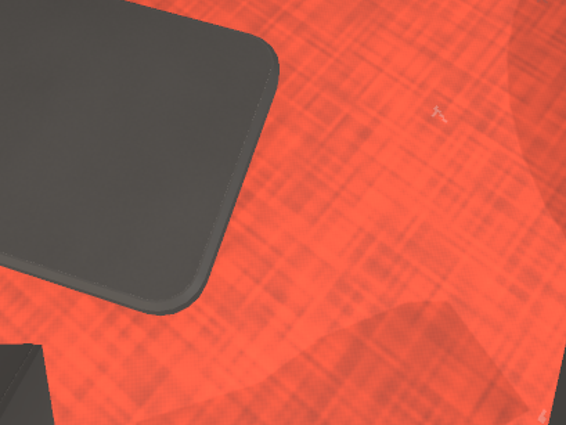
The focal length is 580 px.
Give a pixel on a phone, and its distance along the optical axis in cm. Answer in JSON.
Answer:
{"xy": [74, 129], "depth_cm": 13.5}

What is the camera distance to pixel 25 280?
13.0cm

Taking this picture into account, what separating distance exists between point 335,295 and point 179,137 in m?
0.052

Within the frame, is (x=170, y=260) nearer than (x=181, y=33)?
Yes

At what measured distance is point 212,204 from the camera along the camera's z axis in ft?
0.427

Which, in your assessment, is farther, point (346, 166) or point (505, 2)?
point (505, 2)

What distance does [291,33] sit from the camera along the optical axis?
158mm

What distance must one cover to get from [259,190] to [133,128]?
34mm

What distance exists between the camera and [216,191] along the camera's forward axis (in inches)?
5.17

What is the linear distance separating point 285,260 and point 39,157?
62 millimetres

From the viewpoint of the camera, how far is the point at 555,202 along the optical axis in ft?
0.470

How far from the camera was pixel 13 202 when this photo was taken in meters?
0.128

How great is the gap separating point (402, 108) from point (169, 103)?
0.059 metres

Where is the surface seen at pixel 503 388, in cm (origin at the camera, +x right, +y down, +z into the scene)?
(4.7, 3.8, 12.7)

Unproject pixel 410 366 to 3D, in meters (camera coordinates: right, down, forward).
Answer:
(0.028, 0.033, 0.128)

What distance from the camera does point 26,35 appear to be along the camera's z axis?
14.4 cm

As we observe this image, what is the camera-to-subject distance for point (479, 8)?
164mm
